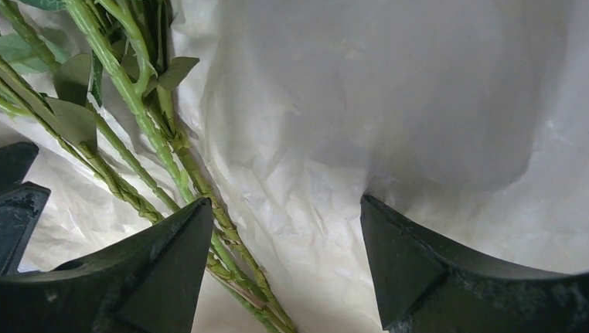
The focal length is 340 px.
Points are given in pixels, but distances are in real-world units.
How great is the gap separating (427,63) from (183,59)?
86 mm

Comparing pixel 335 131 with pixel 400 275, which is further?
pixel 335 131

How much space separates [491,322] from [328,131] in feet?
0.276

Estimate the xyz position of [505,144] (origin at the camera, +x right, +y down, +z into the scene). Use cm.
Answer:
(6.7, -0.7, 10.6)

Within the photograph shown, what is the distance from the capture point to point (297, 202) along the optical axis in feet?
0.511

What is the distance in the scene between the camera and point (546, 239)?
121 mm

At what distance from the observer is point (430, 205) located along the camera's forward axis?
130 mm

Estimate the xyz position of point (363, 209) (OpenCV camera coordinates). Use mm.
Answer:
(30, 19, 146)

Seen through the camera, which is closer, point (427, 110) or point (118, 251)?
point (118, 251)

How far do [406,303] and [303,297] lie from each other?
12.5 centimetres

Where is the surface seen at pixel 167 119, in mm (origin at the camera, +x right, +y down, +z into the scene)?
(-54, -20, 141)

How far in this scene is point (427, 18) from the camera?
0.094 m

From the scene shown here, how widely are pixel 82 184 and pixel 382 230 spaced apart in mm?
227

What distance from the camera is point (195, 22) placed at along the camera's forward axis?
119 mm

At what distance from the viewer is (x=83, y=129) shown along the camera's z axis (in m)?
0.132

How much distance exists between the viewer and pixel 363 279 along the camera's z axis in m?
0.175

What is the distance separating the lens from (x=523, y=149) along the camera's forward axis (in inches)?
4.12

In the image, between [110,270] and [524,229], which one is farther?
[524,229]

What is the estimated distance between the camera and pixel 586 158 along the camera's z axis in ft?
0.328

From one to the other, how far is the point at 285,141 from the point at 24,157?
0.734ft

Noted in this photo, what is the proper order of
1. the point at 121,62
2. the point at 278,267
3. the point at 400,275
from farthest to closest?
1. the point at 278,267
2. the point at 121,62
3. the point at 400,275

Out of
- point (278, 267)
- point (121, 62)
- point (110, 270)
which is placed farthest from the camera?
point (278, 267)
